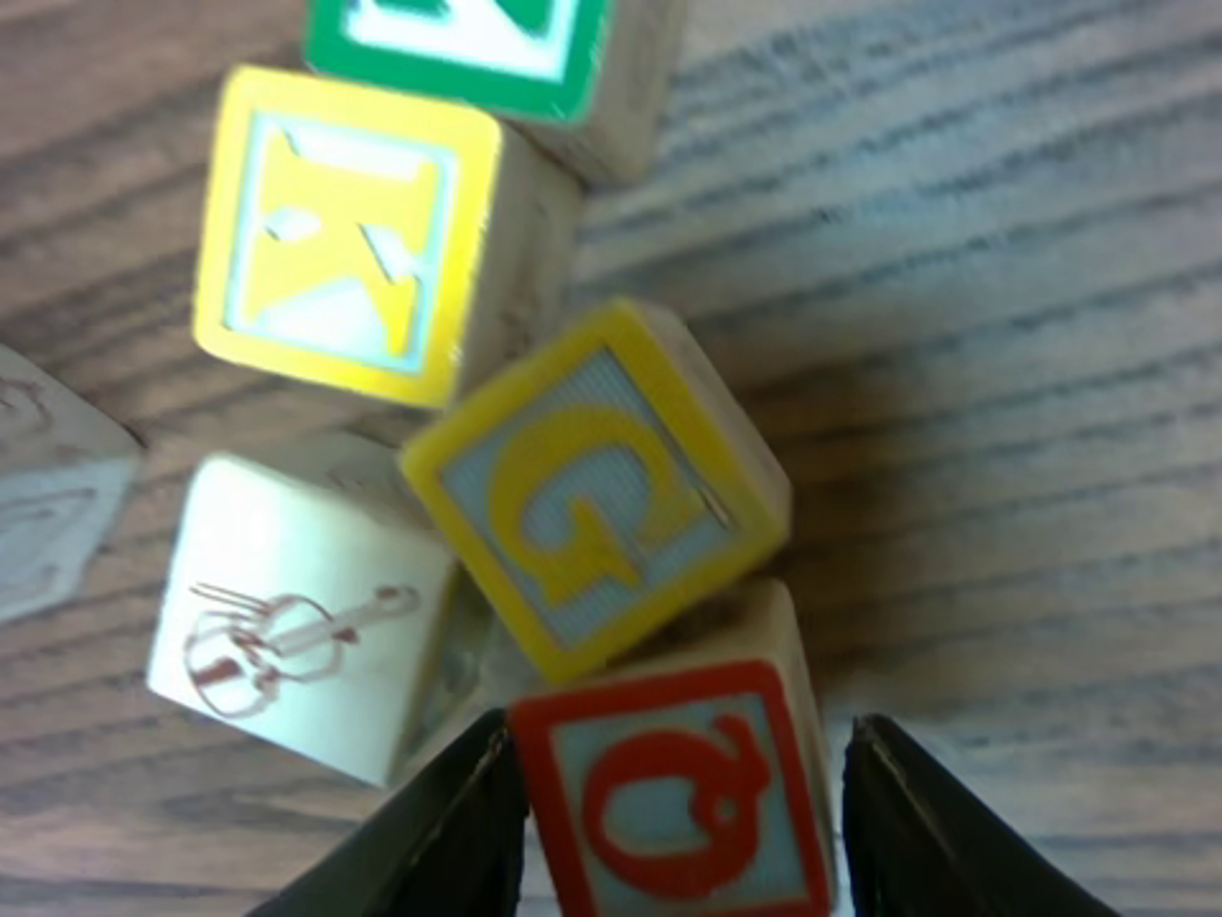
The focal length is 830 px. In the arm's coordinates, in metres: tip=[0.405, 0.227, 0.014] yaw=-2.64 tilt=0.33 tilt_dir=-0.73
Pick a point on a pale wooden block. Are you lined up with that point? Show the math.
Pale wooden block: at (6, 462)
Spot straight below the gripper: (677, 758)
Offset right in the image ≈ -0.085 m
Offset up in the image ≈ 0.032 m
Image right, in the arm's axes = (cos(yaw), sin(yaw)) = (cos(-2.64), sin(-2.64)) = (-0.877, -0.481)
Image up, in the arm's axes = (-sin(yaw), cos(yaw)) = (0.481, -0.877)
Move = offset right · image right + offset up · image up = -0.085 · (-0.877, -0.481) + 0.032 · (0.481, -0.877) = (0.090, 0.013) m
Goal = tip + move = (0.405, 0.227) + (0.090, 0.013) = (0.495, 0.240) m
Distance to move = √(0.090² + 0.013²) = 0.091 m
Lined up (within 0.02 m)? 0.091 ≥ 0.02, so no
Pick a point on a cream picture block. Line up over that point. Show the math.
Cream picture block: at (322, 635)
Spot straight below the gripper: (677, 758)
Offset right in the image ≈ -0.039 m
Offset up in the image ≈ 0.014 m
Image right, in the arm's axes = (cos(yaw), sin(yaw)) = (cos(-2.64), sin(-2.64)) = (-0.877, -0.481)
Image up, in the arm's axes = (-sin(yaw), cos(yaw)) = (0.481, -0.877)
Move = offset right · image right + offset up · image up = -0.039 · (-0.877, -0.481) + 0.014 · (0.481, -0.877) = (0.041, 0.006) m
Goal = tip + move = (0.405, 0.227) + (0.041, 0.006) = (0.446, 0.233) m
Distance to move = √(0.041² + 0.006²) = 0.041 m
Lined up before the move (within 0.02 m)? 0.041 ≥ 0.02, so no
